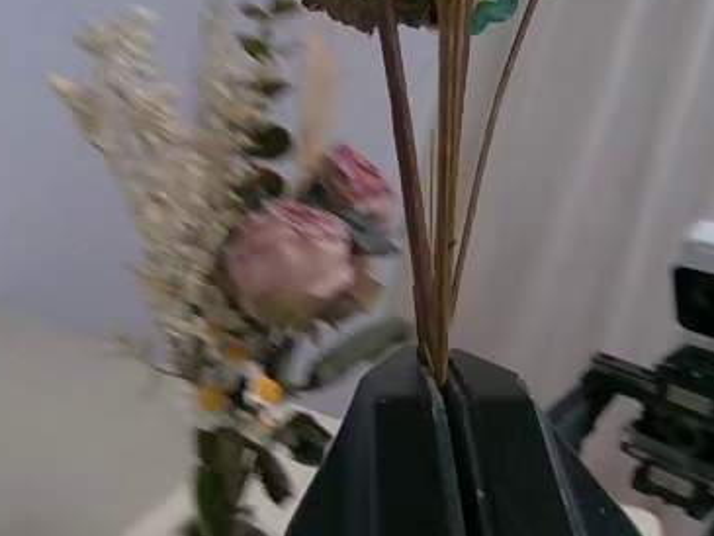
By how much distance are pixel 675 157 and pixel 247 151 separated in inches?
50.62

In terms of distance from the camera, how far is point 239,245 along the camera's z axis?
256 millimetres

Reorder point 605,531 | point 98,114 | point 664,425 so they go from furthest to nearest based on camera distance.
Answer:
point 664,425
point 98,114
point 605,531

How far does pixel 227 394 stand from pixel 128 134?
0.092 metres

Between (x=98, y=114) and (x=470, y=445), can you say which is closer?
(x=470, y=445)

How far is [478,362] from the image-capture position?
85 mm

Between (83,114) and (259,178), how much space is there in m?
0.062

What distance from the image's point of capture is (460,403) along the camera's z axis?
0.251 ft

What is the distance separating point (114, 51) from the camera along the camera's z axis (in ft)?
0.816

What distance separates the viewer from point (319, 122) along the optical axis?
269 mm

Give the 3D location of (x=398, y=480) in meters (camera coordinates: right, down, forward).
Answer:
(0.004, 0.019, 0.068)

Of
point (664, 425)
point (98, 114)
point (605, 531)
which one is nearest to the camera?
point (605, 531)

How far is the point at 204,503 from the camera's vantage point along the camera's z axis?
26.2cm

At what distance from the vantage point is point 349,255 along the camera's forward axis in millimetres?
270

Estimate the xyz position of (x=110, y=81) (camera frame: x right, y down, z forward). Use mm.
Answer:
(-79, -60, 251)

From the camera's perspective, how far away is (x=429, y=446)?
0.233ft

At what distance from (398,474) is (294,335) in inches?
7.74

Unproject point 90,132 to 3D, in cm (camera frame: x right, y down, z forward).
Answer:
(-8.8, -4.5, 25.6)

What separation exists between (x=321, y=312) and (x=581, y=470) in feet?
0.641

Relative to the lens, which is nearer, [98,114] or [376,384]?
[376,384]

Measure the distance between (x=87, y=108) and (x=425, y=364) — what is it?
205 mm

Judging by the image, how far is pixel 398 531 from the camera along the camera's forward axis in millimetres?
63

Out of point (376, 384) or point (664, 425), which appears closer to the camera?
point (376, 384)
